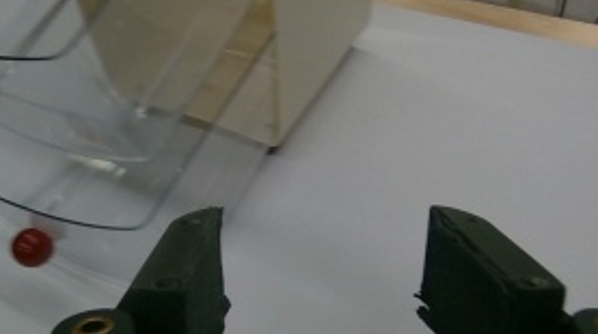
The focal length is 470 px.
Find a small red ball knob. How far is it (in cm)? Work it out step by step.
Pixel: (31, 246)
Opposite edges: (32, 229), (32, 266)
Span in the image = 266 - 229 = 37 px
True span: about 1.6 cm
Distance from the camera = focal length * true span / span in the image = 470 * 1.6 / 37 = 20.3 cm
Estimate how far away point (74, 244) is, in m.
0.243
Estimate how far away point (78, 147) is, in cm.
29.6
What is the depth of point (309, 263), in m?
0.231
